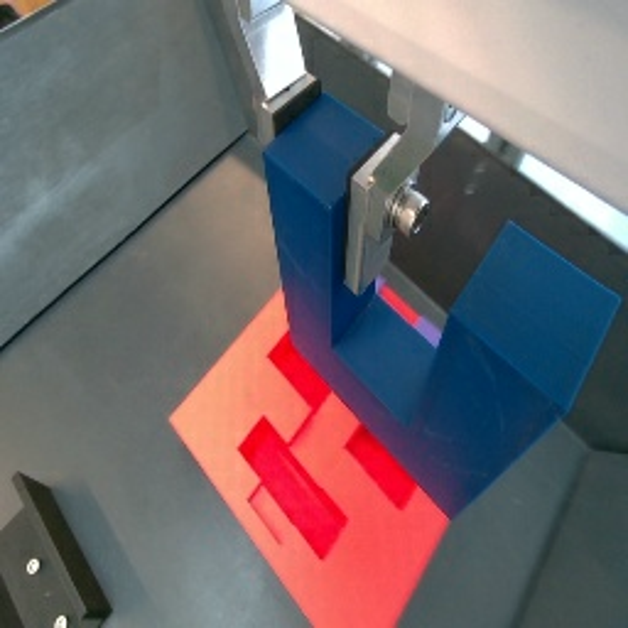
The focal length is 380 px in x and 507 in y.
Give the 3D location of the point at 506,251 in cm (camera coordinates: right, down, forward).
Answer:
(5.4, -1.3, 10.4)

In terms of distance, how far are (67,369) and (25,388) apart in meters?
0.04

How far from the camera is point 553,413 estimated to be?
90 mm

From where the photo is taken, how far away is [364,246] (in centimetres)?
12.8

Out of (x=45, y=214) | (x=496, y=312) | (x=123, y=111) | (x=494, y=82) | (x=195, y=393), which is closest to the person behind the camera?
(x=494, y=82)

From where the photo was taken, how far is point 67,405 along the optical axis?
16.49 inches

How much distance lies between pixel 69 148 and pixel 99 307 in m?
0.15

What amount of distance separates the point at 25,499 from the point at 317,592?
0.861 ft

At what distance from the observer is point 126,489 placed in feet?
1.26

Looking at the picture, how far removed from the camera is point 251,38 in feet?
0.38

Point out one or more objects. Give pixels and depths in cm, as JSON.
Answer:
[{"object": "board", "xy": [295, 455], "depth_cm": 35.6}]

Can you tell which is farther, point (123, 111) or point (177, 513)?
point (123, 111)

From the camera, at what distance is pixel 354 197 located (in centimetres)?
11.8

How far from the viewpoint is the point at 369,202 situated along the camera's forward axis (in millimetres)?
115

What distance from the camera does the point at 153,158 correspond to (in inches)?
20.19

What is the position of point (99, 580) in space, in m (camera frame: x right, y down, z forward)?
(-0.194, 0.187, 0.354)

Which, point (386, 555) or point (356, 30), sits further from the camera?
point (386, 555)

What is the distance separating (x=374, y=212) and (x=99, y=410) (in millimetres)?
403
